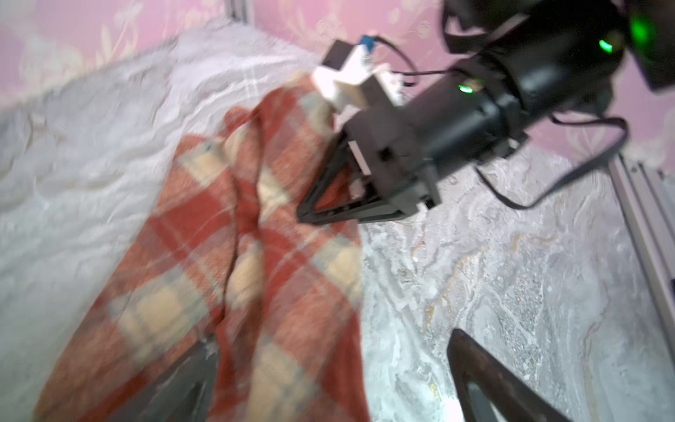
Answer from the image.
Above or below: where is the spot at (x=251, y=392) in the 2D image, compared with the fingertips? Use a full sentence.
In the 2D image, the spot at (x=251, y=392) is below the fingertips.
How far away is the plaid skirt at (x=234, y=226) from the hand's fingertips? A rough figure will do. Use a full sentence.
The gap from the gripper tips to the plaid skirt at (x=234, y=226) is around 16 centimetres.
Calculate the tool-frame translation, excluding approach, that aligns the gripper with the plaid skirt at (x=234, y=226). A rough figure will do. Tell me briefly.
It's 9 centimetres left and 3 centimetres down.
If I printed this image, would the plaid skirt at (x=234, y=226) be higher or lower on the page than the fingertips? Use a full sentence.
The plaid skirt at (x=234, y=226) is higher in the image.
